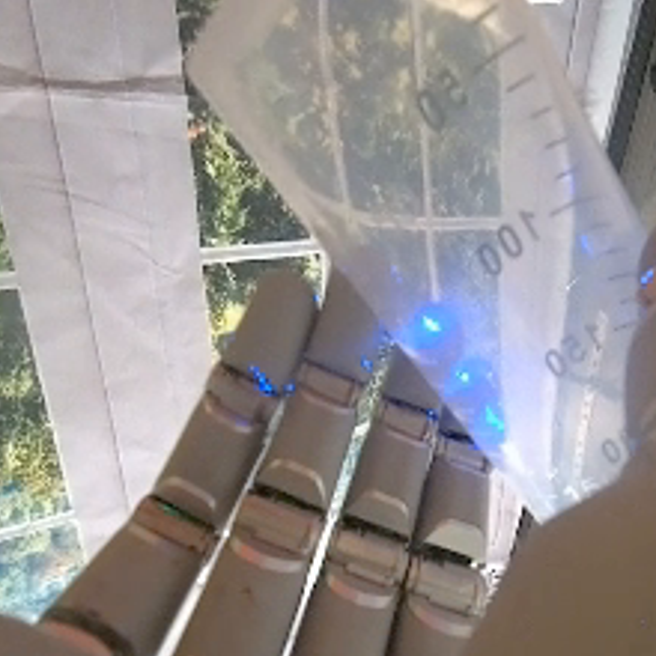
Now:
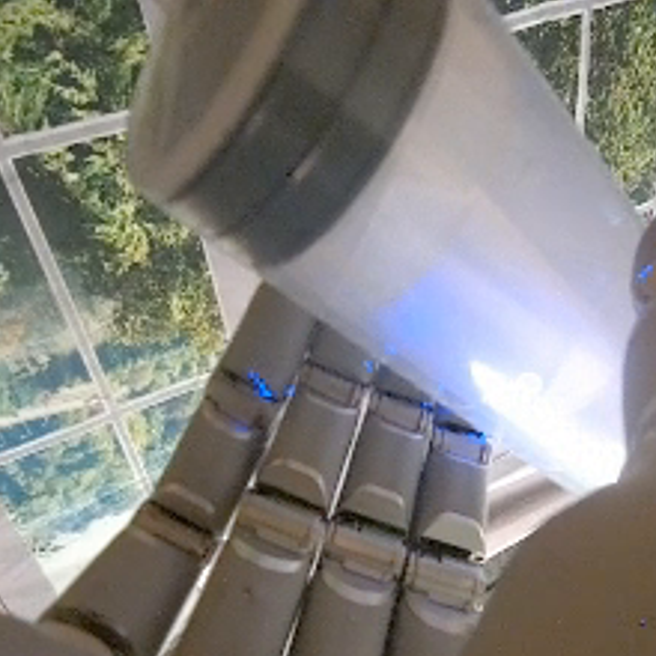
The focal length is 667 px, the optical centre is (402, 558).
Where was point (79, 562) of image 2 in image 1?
out of view
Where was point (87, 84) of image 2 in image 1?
out of view
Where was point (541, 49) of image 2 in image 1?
hidden
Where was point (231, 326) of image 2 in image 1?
[70, 476]
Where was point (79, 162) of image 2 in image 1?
out of view
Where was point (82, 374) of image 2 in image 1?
out of view
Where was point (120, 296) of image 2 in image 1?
out of view
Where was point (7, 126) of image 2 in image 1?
out of view
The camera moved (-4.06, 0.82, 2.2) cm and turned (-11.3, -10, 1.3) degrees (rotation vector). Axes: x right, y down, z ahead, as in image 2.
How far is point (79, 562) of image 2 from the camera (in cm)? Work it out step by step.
Match in image 1: out of view, so can't triangulate
Depth by eye ≈ 65.4 cm
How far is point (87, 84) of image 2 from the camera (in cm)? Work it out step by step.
Match in image 1: out of view, so can't triangulate
Depth by eye ≈ 44.4 cm
